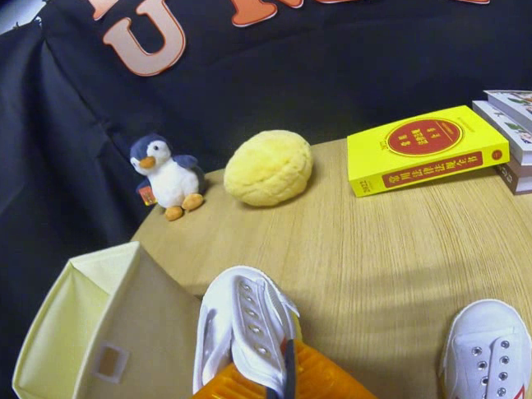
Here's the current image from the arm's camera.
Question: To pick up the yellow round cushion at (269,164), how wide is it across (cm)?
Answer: My estimate is 15cm.

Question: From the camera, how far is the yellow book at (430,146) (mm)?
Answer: Its depth is about 347mm.

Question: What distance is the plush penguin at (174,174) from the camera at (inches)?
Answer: Its depth is about 22in.

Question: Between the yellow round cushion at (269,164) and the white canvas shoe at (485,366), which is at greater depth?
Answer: The yellow round cushion is deeper.

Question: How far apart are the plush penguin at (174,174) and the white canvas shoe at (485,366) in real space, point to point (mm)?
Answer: Approximately 641mm.

